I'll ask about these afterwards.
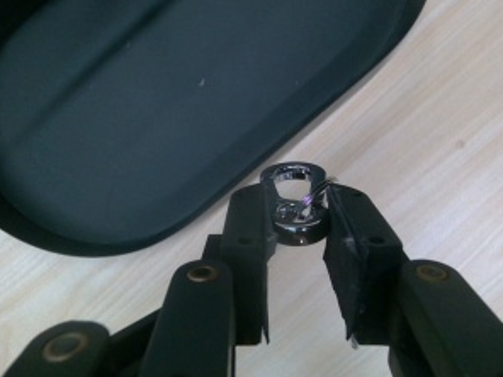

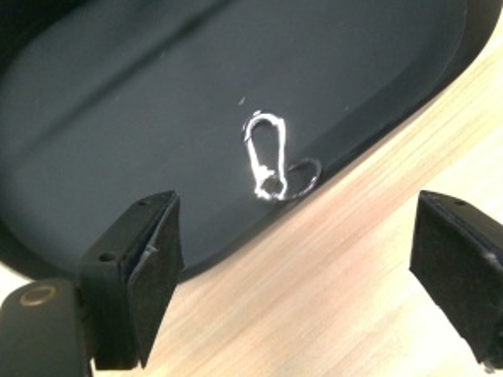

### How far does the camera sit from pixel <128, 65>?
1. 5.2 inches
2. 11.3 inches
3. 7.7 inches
3

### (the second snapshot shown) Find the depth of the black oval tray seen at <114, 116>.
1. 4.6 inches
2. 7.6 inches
2

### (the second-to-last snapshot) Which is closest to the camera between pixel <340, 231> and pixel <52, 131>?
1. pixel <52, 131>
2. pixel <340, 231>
2

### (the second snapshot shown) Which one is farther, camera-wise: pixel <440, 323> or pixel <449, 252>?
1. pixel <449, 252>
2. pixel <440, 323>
2

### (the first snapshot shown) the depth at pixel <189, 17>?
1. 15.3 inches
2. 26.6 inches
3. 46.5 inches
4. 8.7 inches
4

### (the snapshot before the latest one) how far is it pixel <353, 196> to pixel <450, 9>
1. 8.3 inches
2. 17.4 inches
1

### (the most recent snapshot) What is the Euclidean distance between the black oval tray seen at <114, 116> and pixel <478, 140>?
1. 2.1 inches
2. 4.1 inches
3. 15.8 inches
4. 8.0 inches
4

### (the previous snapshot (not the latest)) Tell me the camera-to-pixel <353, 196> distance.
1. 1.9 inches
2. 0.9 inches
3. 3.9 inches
3

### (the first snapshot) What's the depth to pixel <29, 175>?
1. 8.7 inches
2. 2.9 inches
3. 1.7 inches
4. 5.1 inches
1

